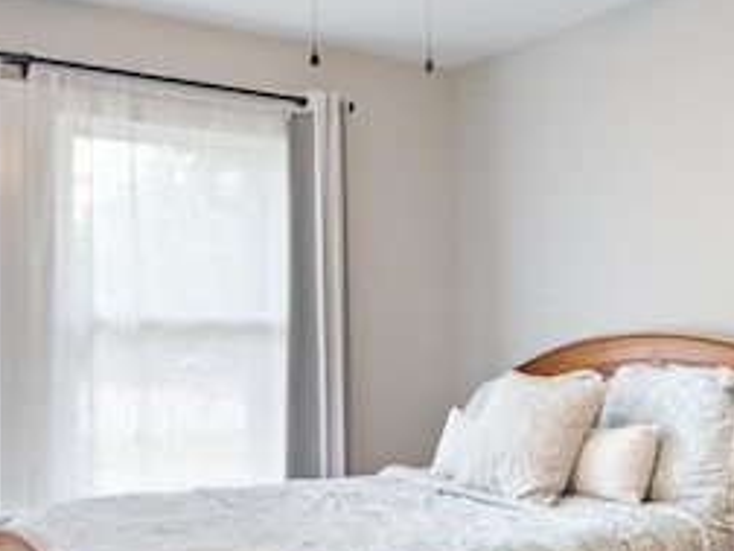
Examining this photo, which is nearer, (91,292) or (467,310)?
(91,292)

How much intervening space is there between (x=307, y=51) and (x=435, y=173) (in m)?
0.82

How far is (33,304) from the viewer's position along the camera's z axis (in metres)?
3.50

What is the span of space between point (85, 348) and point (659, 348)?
6.79ft

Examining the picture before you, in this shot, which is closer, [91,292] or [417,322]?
[91,292]

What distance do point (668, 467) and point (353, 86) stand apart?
229 centimetres

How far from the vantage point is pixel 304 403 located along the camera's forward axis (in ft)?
13.2

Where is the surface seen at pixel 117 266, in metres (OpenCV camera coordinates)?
(-0.92, -0.03, 3.65)

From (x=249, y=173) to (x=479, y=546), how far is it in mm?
2137

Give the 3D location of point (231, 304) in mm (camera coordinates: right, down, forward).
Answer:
(-534, 123, 3889)

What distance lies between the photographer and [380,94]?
440cm

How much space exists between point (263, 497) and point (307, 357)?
1123 millimetres

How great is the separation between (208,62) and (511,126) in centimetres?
131

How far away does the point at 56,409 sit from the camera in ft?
11.5

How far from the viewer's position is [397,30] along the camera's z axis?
401 centimetres

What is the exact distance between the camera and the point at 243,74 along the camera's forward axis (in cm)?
405

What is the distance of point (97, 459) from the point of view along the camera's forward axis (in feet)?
11.7

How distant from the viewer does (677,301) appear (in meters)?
3.42

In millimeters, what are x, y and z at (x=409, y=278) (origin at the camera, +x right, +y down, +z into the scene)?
(201, 19, 4423)

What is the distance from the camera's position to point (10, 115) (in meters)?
3.53
